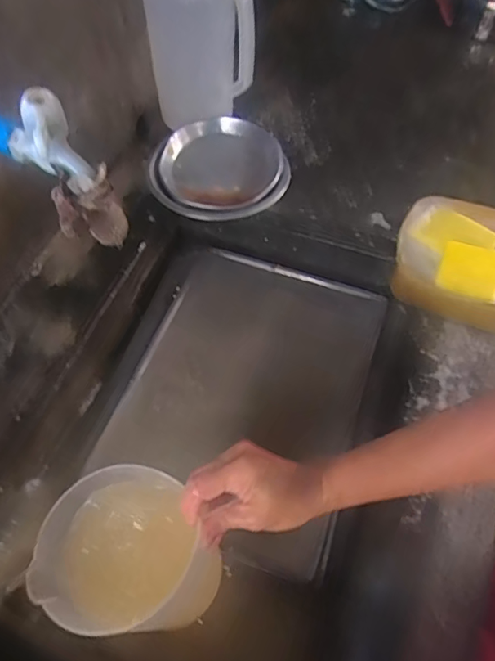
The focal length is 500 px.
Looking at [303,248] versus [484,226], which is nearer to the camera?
[484,226]

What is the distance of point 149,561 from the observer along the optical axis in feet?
1.320

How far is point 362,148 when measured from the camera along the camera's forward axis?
0.915 metres

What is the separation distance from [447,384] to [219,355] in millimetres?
326

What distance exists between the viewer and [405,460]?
400mm

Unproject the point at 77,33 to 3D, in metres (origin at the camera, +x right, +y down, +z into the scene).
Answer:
(-0.241, -0.418, 0.690)

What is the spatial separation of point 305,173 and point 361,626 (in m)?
0.673

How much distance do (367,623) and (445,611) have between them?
8.1 centimetres

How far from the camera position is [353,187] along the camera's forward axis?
0.835 meters

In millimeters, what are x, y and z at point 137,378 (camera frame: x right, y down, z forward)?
(-163, 71, 729)

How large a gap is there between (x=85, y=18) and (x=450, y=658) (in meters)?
0.897

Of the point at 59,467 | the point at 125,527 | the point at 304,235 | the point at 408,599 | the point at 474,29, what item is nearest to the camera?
the point at 125,527

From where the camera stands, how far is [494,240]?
69.6 centimetres

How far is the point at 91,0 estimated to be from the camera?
69.7cm

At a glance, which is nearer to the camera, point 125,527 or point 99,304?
point 125,527

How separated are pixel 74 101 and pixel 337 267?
47.5 centimetres

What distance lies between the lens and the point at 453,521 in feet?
1.840

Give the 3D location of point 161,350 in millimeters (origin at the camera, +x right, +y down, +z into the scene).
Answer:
(-132, 30, 751)

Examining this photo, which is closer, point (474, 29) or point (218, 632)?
point (218, 632)

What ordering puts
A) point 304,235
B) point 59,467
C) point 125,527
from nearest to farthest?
point 125,527 → point 59,467 → point 304,235

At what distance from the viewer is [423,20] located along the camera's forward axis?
44.34 inches

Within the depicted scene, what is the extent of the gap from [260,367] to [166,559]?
394 mm

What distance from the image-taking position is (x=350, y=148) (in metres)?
0.901
